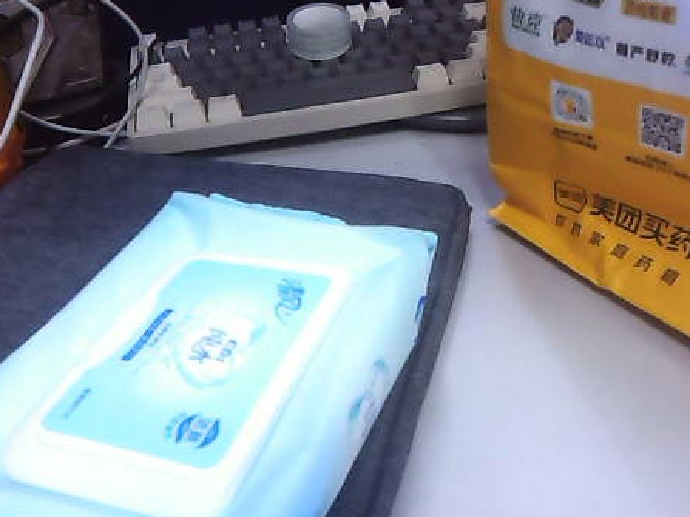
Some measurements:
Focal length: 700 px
### Find the distance between the wipes pack seen at (148, 437) and the surface at (399, 110). Reply in plain English.
approx 34.6 cm

### distance camera the wipes pack seen at (148, 437)
Reply in plain English.
19.3 cm, roughly.

### Camera-to-surface at (514, 101) range? Reply in plain English.
The surface at (514, 101) sits about 33.4 cm away.

### Where along the depth axis is the surface at (399, 409), counting from the camera? Reply in plain English.
That's 26.5 cm.

